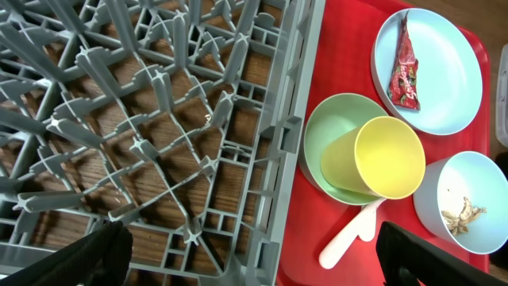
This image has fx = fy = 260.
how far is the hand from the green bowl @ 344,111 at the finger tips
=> approx. 24.5 cm
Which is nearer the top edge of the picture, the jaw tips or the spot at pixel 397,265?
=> the jaw tips
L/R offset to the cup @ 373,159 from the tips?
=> right 12.9 cm
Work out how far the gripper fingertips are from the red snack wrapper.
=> approx. 33.3 cm
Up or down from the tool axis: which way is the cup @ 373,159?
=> down
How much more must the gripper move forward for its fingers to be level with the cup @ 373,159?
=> approx. 17.1 cm
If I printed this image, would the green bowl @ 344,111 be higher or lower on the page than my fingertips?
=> higher
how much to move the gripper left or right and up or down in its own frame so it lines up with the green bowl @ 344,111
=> right 10.7 cm and down 2.7 cm
